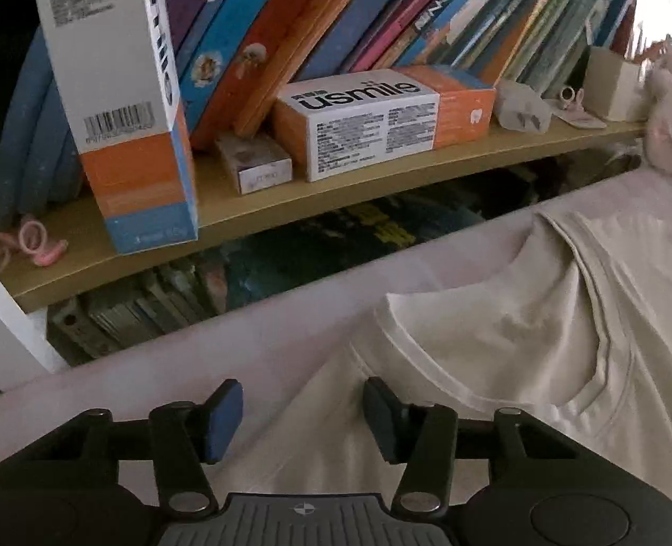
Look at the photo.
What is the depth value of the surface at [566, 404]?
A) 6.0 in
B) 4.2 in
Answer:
A
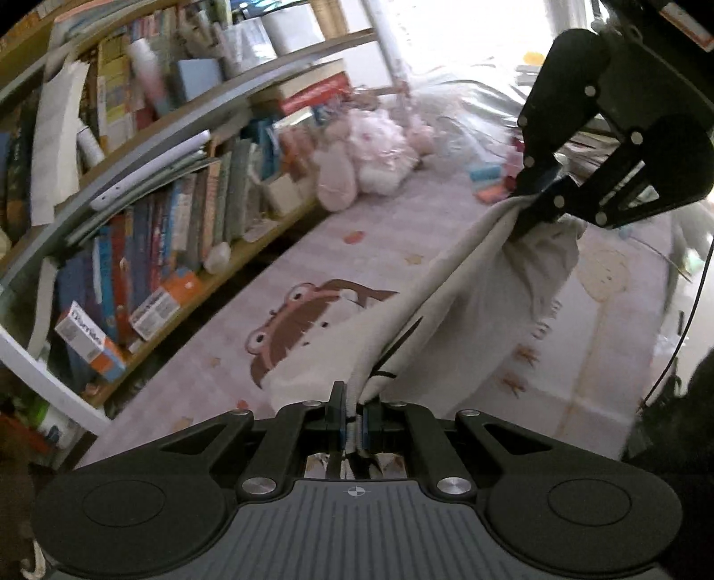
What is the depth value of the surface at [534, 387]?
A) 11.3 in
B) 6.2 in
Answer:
A
